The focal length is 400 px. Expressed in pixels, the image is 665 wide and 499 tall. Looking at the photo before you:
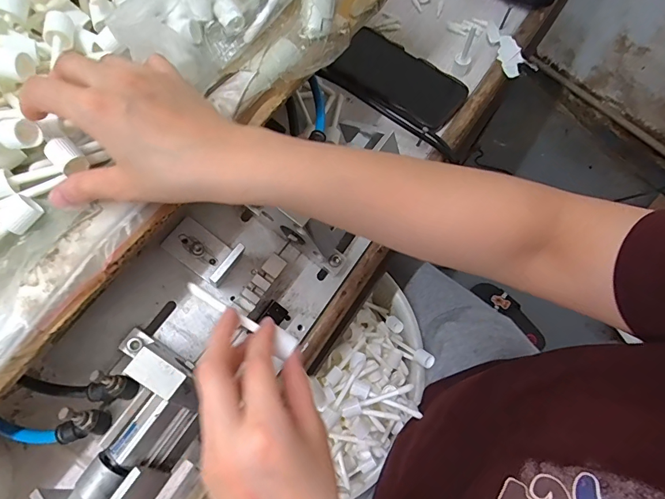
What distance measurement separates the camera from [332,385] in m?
0.460

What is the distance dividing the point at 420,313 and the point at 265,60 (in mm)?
394

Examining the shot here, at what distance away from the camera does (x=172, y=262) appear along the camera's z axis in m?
0.345

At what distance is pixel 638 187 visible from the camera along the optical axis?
136.4cm

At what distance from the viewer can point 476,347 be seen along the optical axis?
0.505 metres

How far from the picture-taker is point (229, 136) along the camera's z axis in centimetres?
22.5

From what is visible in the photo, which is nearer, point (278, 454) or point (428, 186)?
point (278, 454)

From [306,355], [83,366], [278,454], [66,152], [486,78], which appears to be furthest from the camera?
[486,78]

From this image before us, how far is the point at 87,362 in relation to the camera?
316 millimetres

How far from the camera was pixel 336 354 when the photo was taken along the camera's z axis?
19.58 inches

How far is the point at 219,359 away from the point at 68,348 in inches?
6.43

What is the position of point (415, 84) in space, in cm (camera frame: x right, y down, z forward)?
(10.3, -20.4, 49.4)

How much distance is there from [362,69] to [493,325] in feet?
1.228

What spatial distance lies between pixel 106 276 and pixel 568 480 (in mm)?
293

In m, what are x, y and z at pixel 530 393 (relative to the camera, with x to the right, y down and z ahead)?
(0.137, 0.100, 0.277)

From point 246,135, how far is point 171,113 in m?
0.042

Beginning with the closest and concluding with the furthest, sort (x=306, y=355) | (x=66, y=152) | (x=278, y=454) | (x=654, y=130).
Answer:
(x=278, y=454) → (x=66, y=152) → (x=306, y=355) → (x=654, y=130)

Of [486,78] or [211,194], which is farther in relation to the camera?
[486,78]

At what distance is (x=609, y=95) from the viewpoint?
53.36 inches

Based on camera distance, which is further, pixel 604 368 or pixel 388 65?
pixel 388 65

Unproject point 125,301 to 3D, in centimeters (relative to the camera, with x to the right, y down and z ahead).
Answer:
(-17.2, 4.3, 33.3)

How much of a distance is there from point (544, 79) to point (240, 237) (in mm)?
1533

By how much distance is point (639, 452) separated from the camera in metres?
0.191
